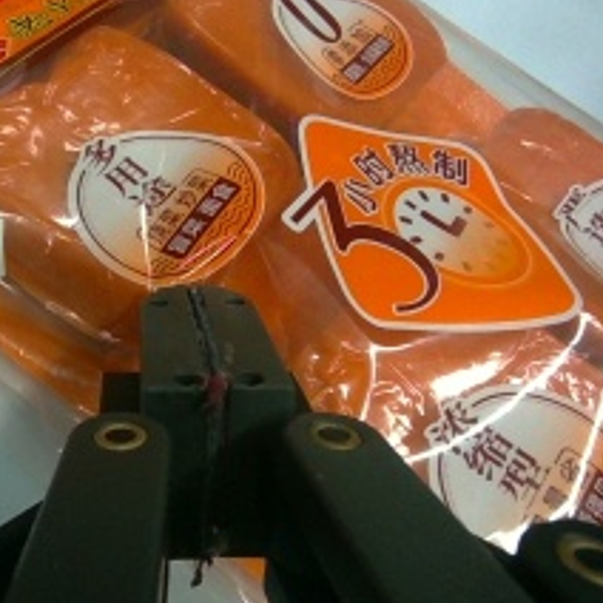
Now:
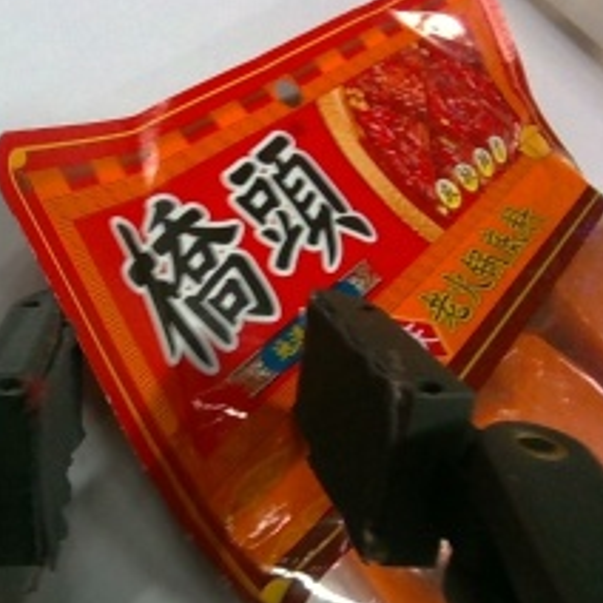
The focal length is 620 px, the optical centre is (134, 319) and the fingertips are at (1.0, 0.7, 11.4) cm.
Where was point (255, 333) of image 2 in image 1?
out of view
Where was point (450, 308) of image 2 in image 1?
[36, 24]
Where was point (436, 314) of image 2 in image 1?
[18, 31]
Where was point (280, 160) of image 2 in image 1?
out of view
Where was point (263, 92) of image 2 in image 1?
out of view
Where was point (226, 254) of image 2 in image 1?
out of view
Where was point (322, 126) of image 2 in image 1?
out of view
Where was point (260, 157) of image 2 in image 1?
out of view
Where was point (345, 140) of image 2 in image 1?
out of view
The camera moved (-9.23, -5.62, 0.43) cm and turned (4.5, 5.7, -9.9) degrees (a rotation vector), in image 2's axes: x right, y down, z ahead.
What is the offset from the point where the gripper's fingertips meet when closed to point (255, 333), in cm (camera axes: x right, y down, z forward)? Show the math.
Match in image 1: out of view, so can't triangulate
Depth by eye ≈ 11.7 cm
Right of the camera = (x - centre x) · depth / focal length = (255 - 134) · 11.7 / 620 = 2.3 cm
Down from the camera = (y - centre y) · depth / focal length = (333 - 319) · 11.7 / 620 = 0.3 cm
Offset = (right, down, depth) - fingertips = (2.3, 0.3, 11.7) - (1.0, 0.7, 11.4) = (1.3, -0.4, 0.3) cm
Between the fingers? yes
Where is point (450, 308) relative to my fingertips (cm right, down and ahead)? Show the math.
Match in image 1: (36, 24)
Lens distortion: small
Corrected for the turn = (36, 24) rotated by (-4.5, -5.7, 9.9) degrees = (24, 60)
Disparity in x = 24 - 450 = -426 px
Pixels from centre = 24 - 134 = -110 px
Depth = (focal length · move right - pixels from centre · move ahead) / disparity = (620 · (-9.23) - (-110) · 0.43) / (-426) = (-5722.6 - (-47.3)) / (-426) = -5675.3 / (-426) = 13.3 cm
Right of the camera = (x - centre x) · depth / focal length = (450 - 134) · 13.3 / 620 = 6.8 cm
Down from the camera = (y - centre y) · depth / focal length = (308 - 319) · 13.3 / 620 = -0.2 cm
Offset = (right, down, depth) - fingertips = (6.8, -0.2, 13.3) - (1.0, 0.7, 11.4) = (5.8, -0.9, 1.9) cm
Between the fingers? no
